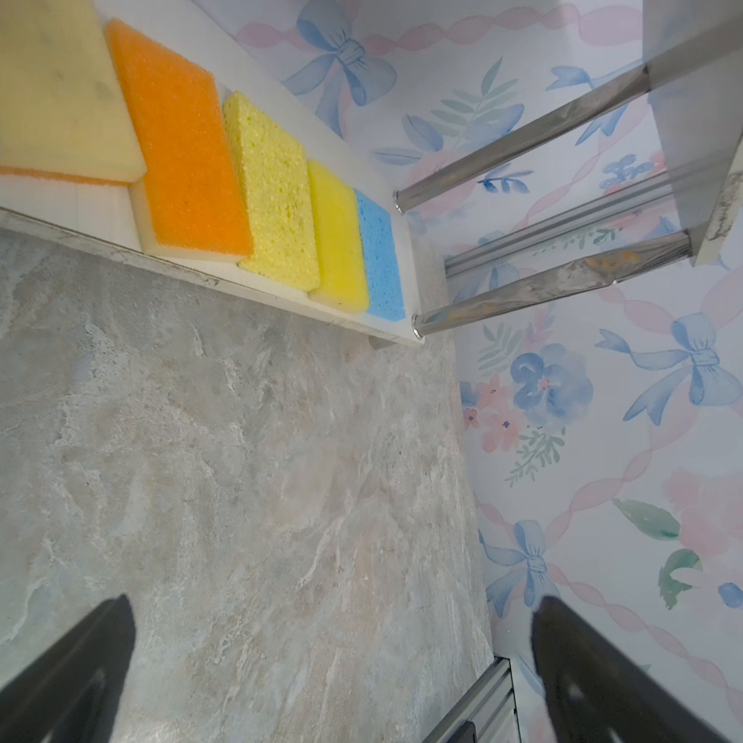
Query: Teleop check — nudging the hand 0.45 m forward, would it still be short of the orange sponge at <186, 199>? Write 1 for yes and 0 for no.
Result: 0
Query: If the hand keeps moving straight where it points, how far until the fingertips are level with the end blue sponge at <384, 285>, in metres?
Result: around 0.376 m
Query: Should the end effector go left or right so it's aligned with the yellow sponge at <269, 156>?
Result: left
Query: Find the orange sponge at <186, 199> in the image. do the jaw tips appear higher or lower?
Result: lower
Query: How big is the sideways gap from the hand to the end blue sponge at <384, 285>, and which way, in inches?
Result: right by 2.4 in
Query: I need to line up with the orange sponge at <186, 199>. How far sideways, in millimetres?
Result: left by 81 mm
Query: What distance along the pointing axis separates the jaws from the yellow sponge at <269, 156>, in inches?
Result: around 11.5 in
